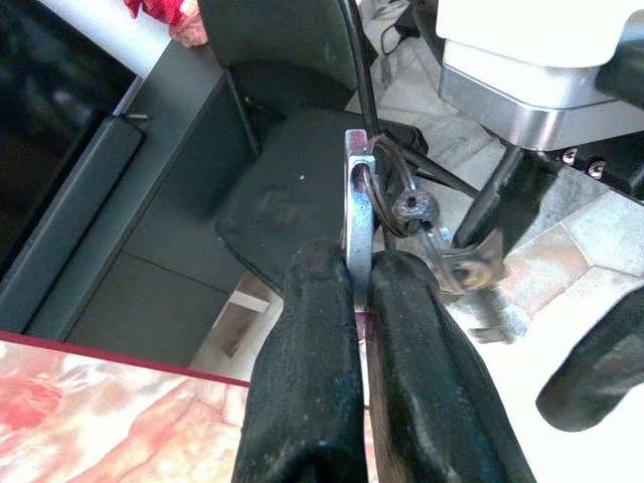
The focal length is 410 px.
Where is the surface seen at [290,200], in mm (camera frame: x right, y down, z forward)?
(-72, -87, 848)

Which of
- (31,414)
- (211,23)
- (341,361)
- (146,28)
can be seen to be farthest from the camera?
(146,28)

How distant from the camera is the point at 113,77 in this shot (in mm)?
959

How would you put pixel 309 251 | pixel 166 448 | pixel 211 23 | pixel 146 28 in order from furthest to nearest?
pixel 146 28 → pixel 211 23 → pixel 166 448 → pixel 309 251

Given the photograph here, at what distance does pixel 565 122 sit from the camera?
0.087 meters

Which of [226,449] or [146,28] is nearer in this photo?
[226,449]

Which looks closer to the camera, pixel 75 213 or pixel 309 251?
pixel 309 251

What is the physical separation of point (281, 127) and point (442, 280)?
85.9cm

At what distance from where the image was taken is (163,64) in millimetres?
1001

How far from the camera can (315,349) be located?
61 mm

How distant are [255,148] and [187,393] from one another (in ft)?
2.122

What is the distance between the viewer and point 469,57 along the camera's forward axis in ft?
0.316

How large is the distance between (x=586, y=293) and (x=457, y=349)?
900 millimetres

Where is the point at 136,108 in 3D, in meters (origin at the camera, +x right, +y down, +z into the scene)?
(-0.471, -0.336, 1.009)

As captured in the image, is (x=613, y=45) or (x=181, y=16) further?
(x=181, y=16)

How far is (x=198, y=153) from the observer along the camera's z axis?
2.848 ft

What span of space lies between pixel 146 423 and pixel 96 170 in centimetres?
71.8

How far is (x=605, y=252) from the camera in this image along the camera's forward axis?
31.92 inches

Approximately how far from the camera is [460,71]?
0.101 m

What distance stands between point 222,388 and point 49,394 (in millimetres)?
151

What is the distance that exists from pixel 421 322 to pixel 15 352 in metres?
0.333

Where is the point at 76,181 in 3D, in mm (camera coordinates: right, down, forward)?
(-537, -132, 875)

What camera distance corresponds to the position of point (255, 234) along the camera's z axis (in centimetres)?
87.7
